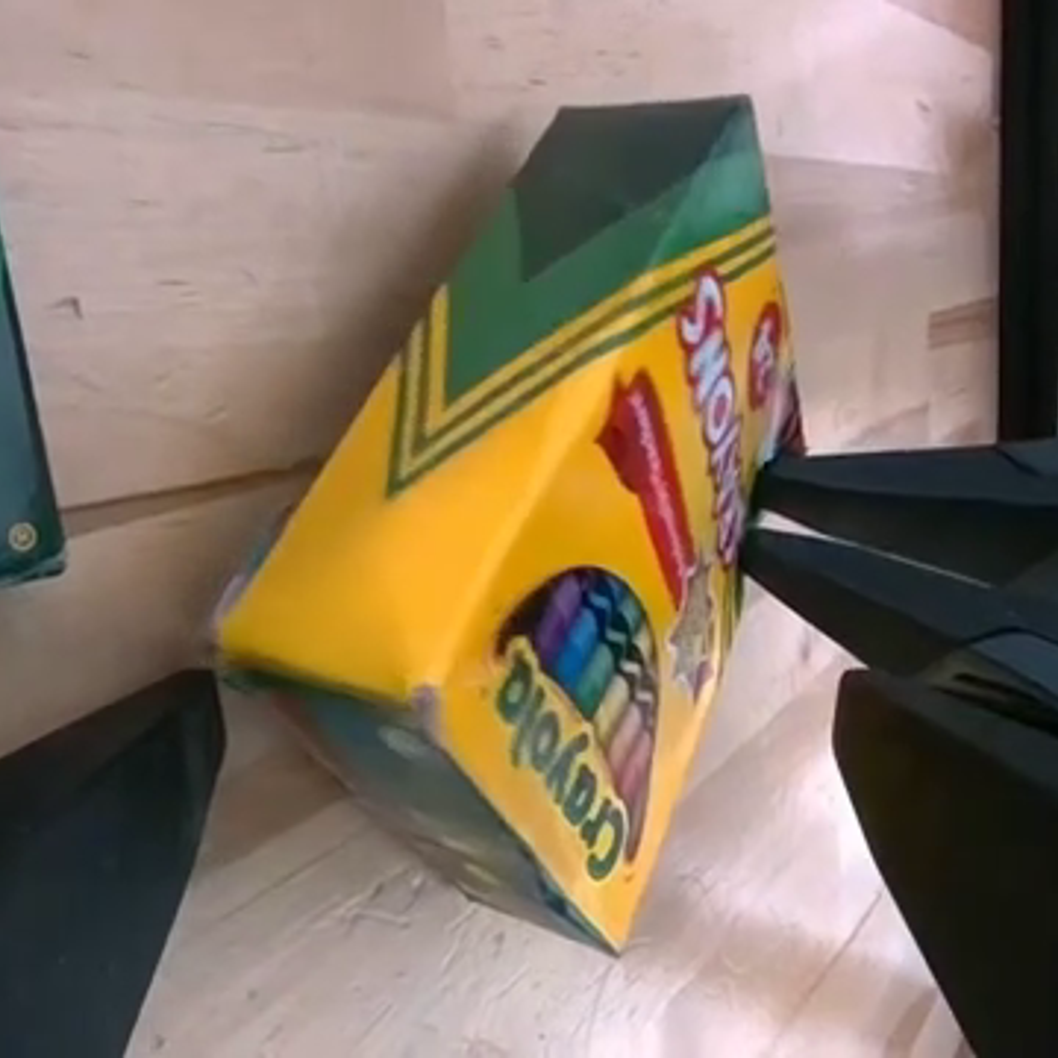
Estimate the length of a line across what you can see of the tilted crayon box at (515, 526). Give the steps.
Physical span: about 10.1 cm
Endpoints: (401, 833), (673, 104)
Apparent span = sqrt((673 - 401)^2 + (833 - 104)^2) = 778 px
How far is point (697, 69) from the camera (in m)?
0.179
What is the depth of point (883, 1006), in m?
0.309
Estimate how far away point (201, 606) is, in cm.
10.8
